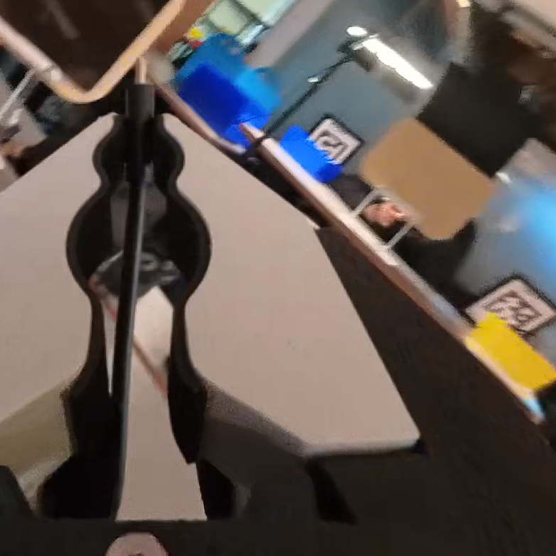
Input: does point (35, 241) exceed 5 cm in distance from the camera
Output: Yes.
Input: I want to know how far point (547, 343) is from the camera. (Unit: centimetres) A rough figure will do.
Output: Around 392 cm.
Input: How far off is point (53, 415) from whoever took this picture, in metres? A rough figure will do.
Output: Around 0.07 m.
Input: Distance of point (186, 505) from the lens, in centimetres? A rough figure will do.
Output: Around 61 cm.
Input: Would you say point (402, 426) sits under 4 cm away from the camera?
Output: No.
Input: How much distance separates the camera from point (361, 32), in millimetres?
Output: Around 1865 mm.
